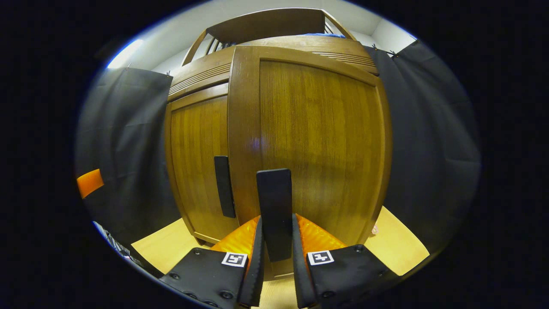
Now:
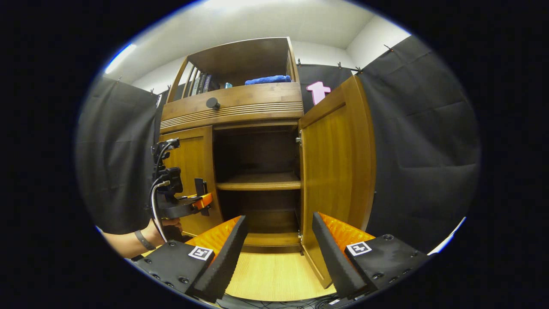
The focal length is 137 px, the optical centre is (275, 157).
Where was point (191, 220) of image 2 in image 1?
[206, 218]
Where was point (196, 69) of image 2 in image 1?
[217, 41]
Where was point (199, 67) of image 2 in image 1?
[220, 39]
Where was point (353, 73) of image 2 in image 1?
[389, 56]
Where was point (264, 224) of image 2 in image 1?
hidden
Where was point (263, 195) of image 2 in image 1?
hidden
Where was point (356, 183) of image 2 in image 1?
moved
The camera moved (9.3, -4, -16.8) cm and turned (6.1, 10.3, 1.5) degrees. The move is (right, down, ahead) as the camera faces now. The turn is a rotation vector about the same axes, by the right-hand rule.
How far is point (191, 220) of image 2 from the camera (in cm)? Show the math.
In image 1: (206, 218)
Lens distortion: too large to triangulate
Depth ≈ 43.9 cm
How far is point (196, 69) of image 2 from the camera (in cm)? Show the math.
In image 1: (217, 41)
Lens distortion: too large to triangulate
Depth ≈ 62.1 cm
